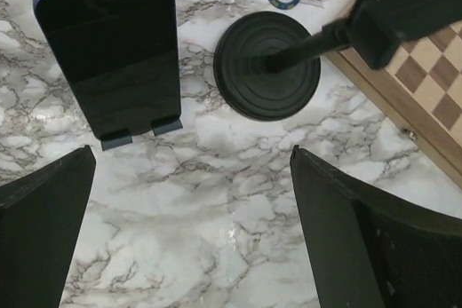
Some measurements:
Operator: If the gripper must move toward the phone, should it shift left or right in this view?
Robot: Left
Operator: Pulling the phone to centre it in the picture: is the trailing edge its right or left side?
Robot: Left
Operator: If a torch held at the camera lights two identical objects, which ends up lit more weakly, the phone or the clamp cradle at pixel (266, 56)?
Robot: The clamp cradle
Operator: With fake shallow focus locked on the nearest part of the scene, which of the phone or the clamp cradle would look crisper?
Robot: The phone
